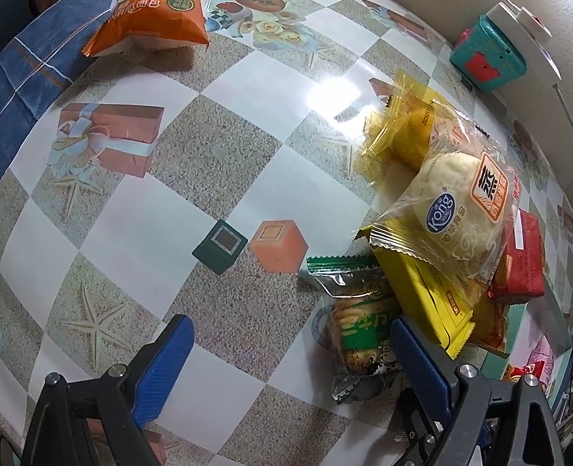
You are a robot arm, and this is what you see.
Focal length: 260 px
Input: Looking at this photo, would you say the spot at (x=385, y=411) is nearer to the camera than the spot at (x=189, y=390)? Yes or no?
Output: No.
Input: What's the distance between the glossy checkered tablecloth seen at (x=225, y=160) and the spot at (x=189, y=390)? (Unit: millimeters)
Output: 133 millimeters.
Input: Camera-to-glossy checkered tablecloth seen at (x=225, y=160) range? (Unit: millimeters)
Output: 141 millimeters.
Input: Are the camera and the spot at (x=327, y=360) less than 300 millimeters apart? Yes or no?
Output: Yes.
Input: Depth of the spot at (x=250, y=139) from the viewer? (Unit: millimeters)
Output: 146 millimeters.
